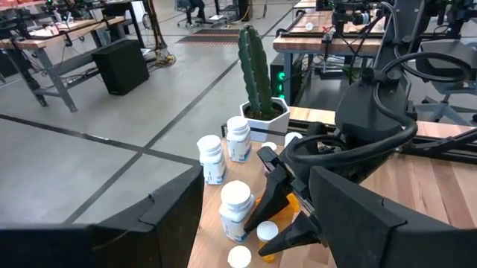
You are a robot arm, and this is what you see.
Q: A robot reported the cactus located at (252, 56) as the more distant object compared with the white bottle located at (237, 198). Was that report accurate?
A: yes
Q: Is the sign of range_to(the cactus) minus range_to(the white bottle located at (237, 198)) positive or negative?
A: positive
Q: If the screen darkens row by row starting at the top, which of the white bottle located at (237, 198) or the cactus goes dark first?
A: the cactus
